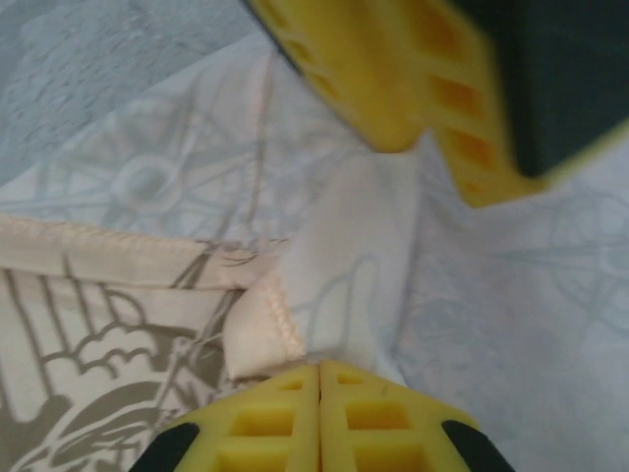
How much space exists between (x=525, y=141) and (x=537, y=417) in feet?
0.392

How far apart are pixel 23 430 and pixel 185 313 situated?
5.1 cm

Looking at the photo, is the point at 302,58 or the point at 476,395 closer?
the point at 302,58

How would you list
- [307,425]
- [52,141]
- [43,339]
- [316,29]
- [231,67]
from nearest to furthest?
[307,425], [316,29], [43,339], [52,141], [231,67]

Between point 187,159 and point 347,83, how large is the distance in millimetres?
82

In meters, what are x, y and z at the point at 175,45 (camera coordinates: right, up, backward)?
(-0.066, 0.089, -0.178)

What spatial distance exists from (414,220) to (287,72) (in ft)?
0.296

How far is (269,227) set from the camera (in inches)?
5.67

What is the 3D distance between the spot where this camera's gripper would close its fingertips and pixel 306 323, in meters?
0.026

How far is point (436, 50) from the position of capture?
0.048m

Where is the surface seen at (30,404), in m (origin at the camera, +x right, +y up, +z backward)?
(-0.080, -0.047, -0.106)

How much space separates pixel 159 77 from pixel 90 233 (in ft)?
0.264

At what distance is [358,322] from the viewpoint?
0.125 metres

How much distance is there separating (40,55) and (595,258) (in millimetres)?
254

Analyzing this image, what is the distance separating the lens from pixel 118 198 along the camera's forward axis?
139 mm

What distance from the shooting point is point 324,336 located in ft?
0.383

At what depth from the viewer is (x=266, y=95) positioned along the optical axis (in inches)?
6.70

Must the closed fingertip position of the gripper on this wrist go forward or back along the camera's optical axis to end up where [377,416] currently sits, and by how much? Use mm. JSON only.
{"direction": "back", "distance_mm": 21}

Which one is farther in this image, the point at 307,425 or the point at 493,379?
the point at 493,379

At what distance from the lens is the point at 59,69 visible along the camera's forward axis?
161 millimetres

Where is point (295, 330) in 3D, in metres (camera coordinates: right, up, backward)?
(-0.006, -0.028, -0.115)

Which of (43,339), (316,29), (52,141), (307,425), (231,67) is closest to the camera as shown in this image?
(307,425)

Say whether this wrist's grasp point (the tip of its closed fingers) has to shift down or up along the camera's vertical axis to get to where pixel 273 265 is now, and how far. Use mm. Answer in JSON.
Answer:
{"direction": "up", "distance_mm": 25}

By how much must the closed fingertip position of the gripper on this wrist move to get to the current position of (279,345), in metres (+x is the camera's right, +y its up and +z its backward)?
(-0.012, 0.003, -0.020)

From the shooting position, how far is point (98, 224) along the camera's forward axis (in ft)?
0.435

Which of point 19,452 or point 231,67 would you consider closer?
point 19,452

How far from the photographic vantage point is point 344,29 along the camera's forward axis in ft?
0.289
